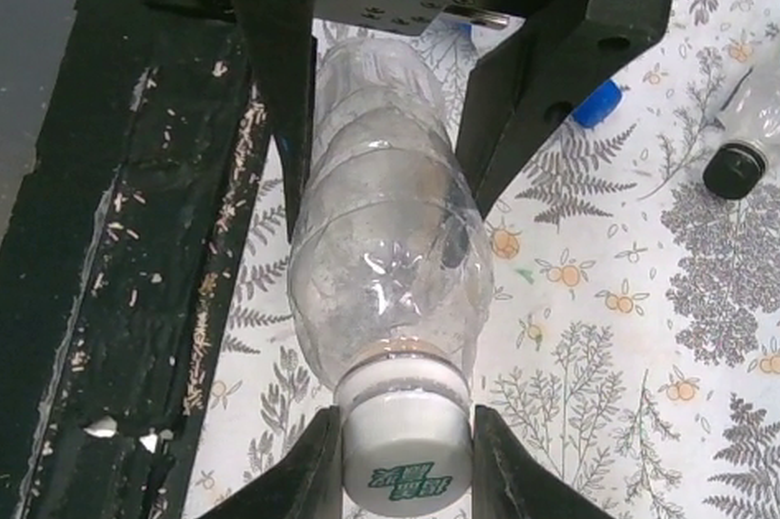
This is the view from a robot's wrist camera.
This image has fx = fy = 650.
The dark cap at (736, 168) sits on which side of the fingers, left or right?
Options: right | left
right
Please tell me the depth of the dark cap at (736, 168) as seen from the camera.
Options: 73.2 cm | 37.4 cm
37.4 cm
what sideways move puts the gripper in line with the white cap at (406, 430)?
Left by 0.1 cm.
